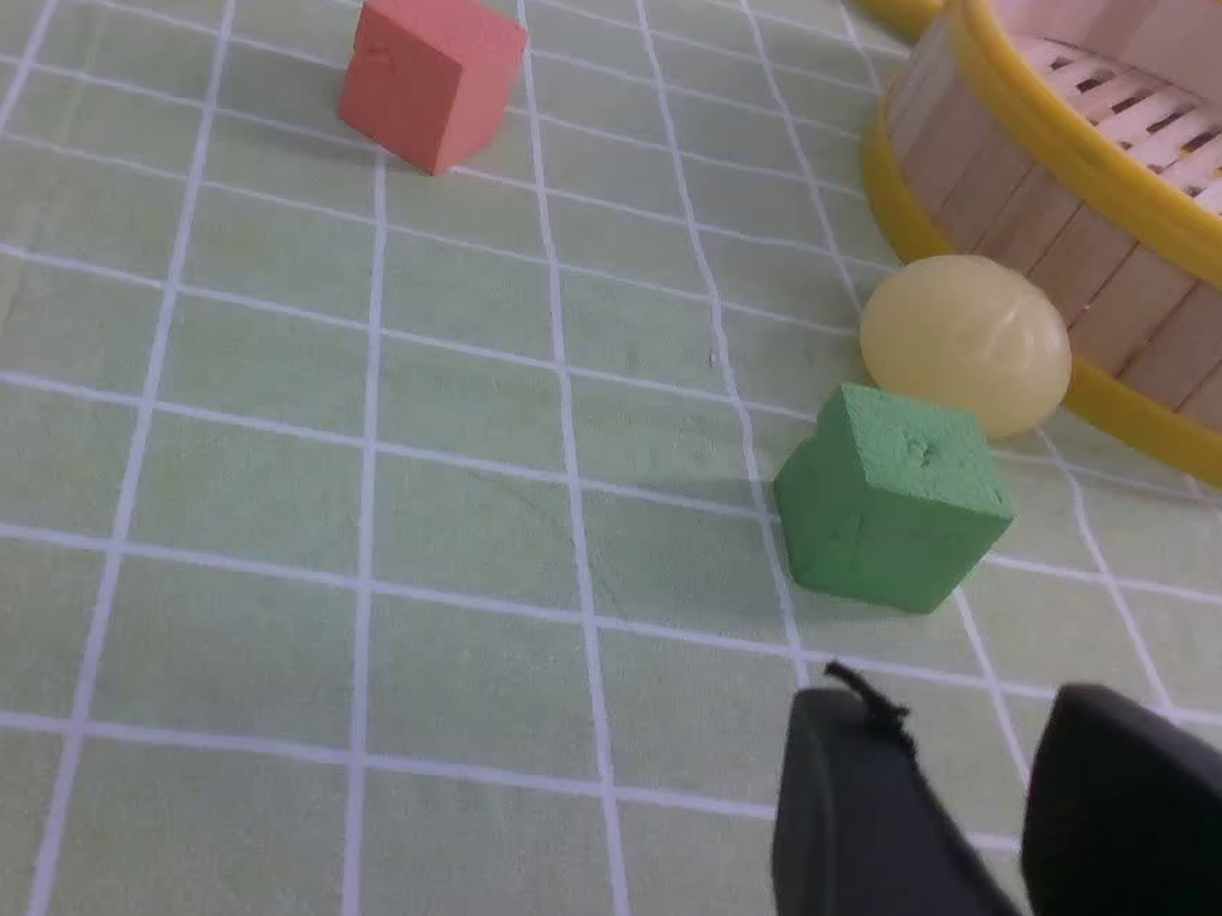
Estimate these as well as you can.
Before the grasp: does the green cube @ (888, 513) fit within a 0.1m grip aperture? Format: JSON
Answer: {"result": true}
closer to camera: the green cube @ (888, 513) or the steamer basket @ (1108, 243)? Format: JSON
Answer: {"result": "green cube"}
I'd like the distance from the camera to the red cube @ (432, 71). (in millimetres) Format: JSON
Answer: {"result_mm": 333}
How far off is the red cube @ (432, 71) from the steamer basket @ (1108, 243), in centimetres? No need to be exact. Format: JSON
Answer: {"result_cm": 19}
